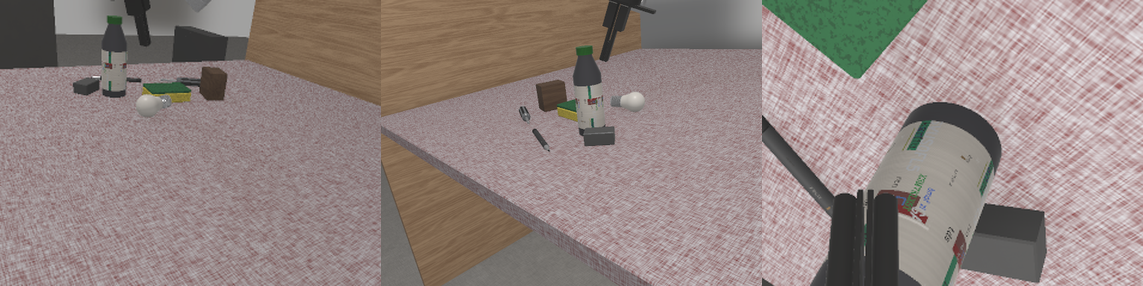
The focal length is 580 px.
Input: how far away is the pen at pixel (790, 159) from the camera in this shot
Output: 33.3 centimetres
Input: how far away is the block at pixel (1009, 243) from the camera in this shot
Output: 29.7 centimetres
Input: how far away is the point at (992, 56) from the camera in this shot
Output: 25.6 centimetres
Input: how far away is the bottle at pixel (933, 245) from the camera in this shot
Output: 22.4 centimetres
Input: how far away is the point at (799, 90) from the camera in this shot
Output: 30.6 centimetres
Input: how far away is the point at (1059, 48) from the camera in this shot
Output: 24.4 centimetres
Input: Work out how far the point at (1094, 95) is from the camera's viewpoint.
Output: 25.4 centimetres
Input: depth from camera for the point at (1094, 218)
Output: 30.1 centimetres
